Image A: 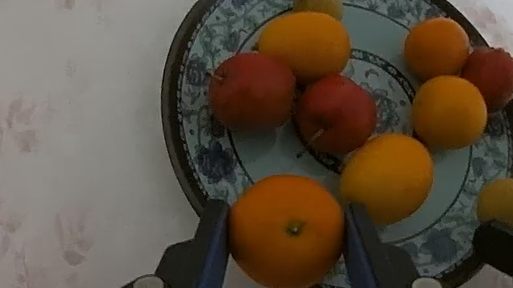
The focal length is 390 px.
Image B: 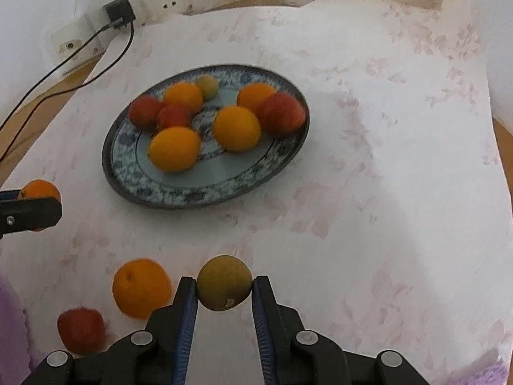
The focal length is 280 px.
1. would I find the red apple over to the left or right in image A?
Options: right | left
right
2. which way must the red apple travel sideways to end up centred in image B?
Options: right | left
right
